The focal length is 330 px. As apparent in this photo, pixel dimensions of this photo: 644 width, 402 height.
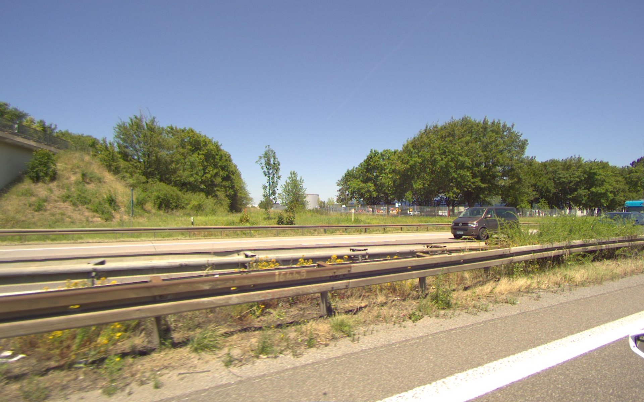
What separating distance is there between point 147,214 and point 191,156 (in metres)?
16.7

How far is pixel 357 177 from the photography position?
7664 centimetres

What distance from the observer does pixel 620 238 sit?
10.2 meters

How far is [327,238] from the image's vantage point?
62.5 feet

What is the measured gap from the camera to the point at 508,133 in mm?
58216

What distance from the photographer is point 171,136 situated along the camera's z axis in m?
39.9

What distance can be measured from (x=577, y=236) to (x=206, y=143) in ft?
151

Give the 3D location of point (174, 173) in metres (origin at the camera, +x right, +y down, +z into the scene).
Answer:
(-17.13, -3.28, 37.76)

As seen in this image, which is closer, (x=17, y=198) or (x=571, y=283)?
(x=571, y=283)

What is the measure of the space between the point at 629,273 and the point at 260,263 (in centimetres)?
874

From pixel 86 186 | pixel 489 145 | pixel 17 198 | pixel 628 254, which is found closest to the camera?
pixel 628 254

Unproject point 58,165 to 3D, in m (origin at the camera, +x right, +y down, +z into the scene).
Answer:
(-20.96, -2.89, 26.06)

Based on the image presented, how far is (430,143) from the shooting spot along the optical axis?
5259 cm

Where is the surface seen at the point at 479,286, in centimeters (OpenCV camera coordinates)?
(274, 141, 583)

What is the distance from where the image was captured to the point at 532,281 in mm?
6442

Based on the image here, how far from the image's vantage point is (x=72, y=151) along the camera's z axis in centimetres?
2888

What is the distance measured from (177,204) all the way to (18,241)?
710 inches

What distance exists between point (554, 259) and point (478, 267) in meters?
2.96

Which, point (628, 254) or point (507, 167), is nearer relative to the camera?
point (628, 254)

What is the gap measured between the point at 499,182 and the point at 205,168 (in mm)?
51248

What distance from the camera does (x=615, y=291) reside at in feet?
19.5

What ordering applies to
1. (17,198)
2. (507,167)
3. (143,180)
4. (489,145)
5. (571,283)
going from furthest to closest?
1. (507,167)
2. (489,145)
3. (143,180)
4. (17,198)
5. (571,283)

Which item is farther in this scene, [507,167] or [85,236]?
[507,167]
